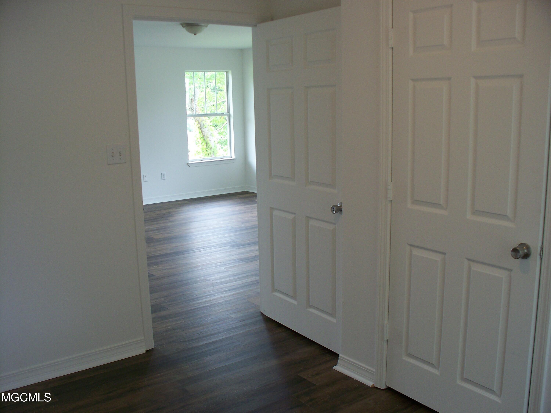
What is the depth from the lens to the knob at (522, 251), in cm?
230.7
